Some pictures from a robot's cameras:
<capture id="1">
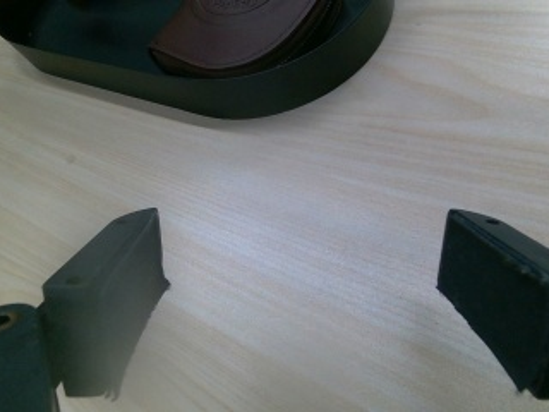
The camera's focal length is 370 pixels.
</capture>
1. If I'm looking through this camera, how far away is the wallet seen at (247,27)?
18.3 cm
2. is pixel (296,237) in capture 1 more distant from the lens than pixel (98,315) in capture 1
yes
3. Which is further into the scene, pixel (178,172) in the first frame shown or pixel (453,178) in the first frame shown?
pixel (178,172) in the first frame shown
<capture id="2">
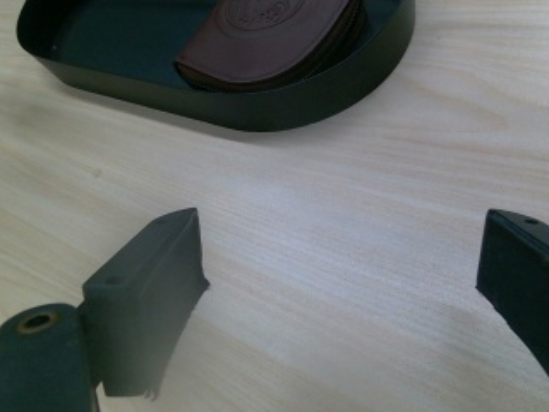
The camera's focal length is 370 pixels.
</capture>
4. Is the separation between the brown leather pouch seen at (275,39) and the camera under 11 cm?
no
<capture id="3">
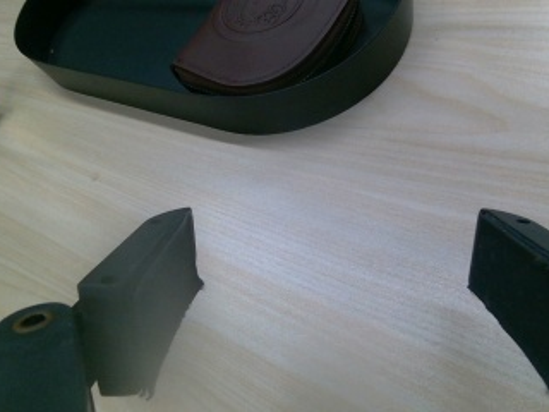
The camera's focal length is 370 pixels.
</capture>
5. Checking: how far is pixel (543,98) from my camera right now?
15.9 cm
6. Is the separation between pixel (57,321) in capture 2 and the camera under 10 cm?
yes
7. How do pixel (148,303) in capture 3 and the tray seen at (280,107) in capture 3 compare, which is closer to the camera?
pixel (148,303) in capture 3
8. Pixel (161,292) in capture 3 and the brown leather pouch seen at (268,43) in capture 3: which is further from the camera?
the brown leather pouch seen at (268,43) in capture 3
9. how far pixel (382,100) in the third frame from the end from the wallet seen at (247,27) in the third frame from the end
7.5 cm
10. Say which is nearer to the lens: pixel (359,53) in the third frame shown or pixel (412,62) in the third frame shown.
pixel (359,53) in the third frame shown
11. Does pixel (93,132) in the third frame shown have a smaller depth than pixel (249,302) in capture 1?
no
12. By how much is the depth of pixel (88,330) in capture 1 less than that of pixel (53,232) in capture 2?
15.7 cm
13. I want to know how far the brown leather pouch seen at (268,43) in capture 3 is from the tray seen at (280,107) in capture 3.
3.6 cm
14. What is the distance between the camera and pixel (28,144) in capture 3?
26.7 cm
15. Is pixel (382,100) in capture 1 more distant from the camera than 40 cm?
no
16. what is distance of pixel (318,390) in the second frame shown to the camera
13.8 cm
